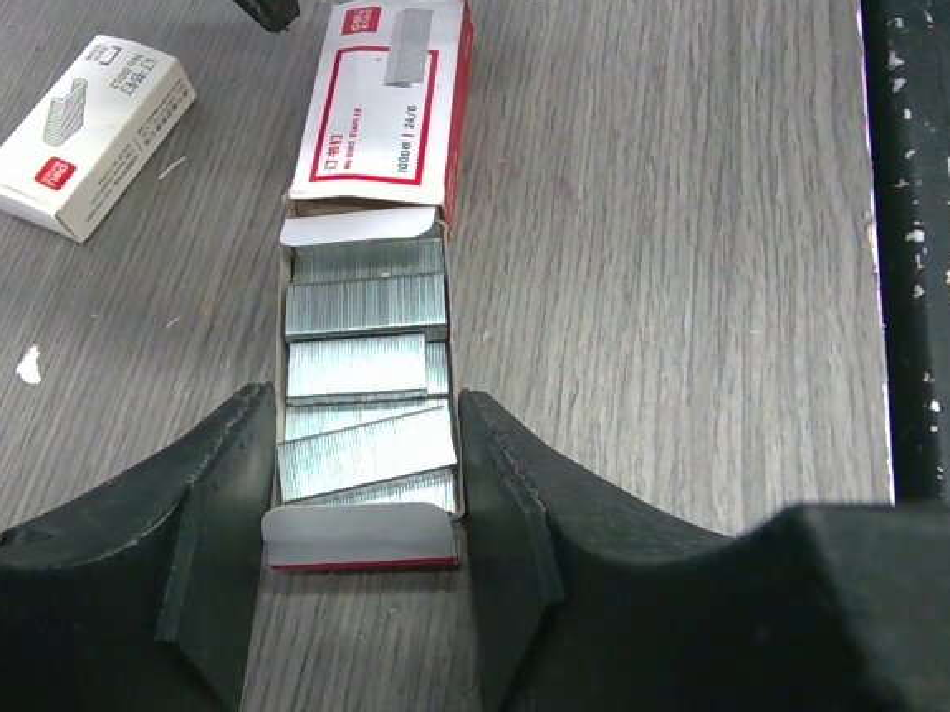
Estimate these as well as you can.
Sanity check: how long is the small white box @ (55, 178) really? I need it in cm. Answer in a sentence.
Based on the photo, the length of the small white box @ (55, 178) is estimated at 6 centimeters.

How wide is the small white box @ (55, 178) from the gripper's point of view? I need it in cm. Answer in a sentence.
For the small white box @ (55, 178), the width is 3 centimeters.

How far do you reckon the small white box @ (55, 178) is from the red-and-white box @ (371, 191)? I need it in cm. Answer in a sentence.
Going straight from the small white box @ (55, 178) to the red-and-white box @ (371, 191) covers 8 centimeters.

